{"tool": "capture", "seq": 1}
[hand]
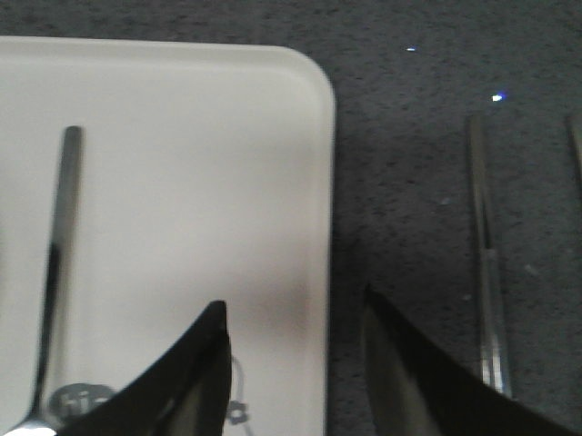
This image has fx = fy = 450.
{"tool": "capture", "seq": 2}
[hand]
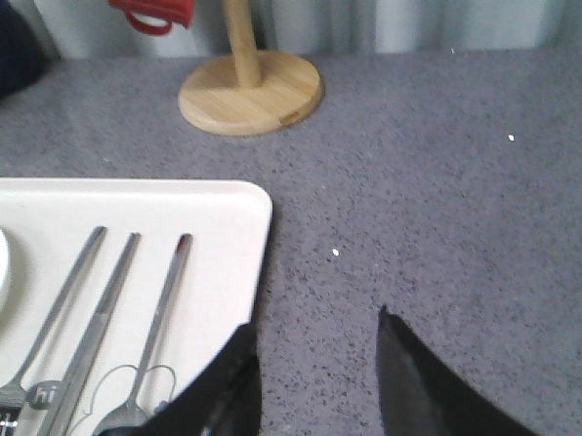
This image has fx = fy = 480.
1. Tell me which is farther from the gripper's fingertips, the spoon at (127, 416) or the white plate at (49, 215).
the white plate
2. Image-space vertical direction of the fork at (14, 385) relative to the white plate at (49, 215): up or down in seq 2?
down
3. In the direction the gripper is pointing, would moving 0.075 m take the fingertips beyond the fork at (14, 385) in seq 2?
no
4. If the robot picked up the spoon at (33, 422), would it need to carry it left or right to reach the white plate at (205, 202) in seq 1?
right
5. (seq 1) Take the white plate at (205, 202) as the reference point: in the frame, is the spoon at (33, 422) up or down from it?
down
